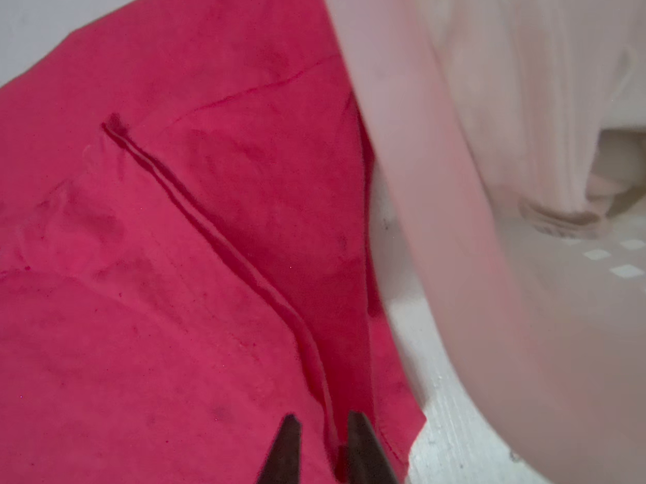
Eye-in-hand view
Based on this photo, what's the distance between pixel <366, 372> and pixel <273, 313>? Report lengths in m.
around 0.051 m
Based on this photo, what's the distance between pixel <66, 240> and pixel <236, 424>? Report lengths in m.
around 0.132 m
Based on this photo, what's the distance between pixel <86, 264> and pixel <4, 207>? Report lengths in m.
around 0.073 m
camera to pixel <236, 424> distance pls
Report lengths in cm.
around 18.1 cm
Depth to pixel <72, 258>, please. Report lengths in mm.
around 195 mm
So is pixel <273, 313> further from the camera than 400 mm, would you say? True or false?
false
